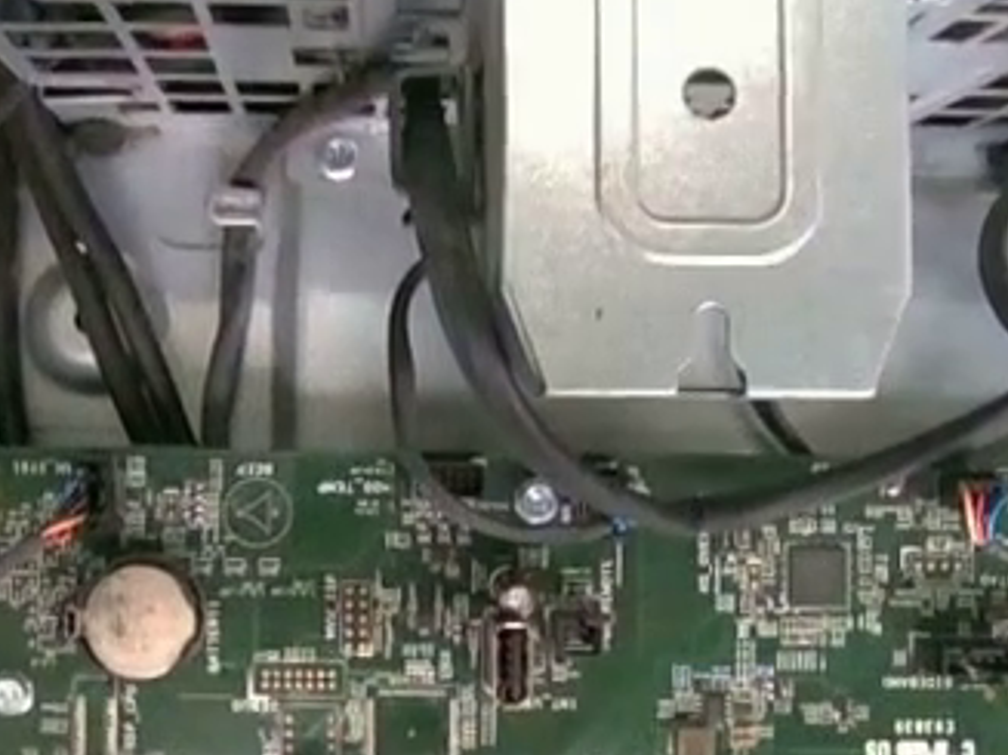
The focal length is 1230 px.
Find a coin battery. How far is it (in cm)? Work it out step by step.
Position in the image: (134, 620)
Edges: (97, 661), (178, 581)
Size in pixels = √((178 − 97)² + (661 − 581)²) = 114 px
Physical size ≈ 2.0 cm
Distance = focal length × physical size ÷ size in pixels = 1230 × 2.0 ÷ 114 = 21.6 cm
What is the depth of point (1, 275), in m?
0.236
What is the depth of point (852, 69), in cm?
14.4
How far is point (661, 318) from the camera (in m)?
0.142
